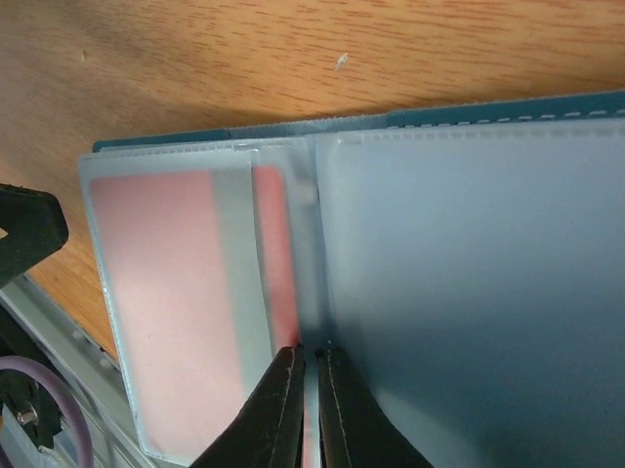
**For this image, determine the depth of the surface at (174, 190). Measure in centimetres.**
9.3 cm

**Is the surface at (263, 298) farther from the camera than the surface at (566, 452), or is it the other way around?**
the surface at (263, 298)

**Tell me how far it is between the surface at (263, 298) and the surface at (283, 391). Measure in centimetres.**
2.7 cm

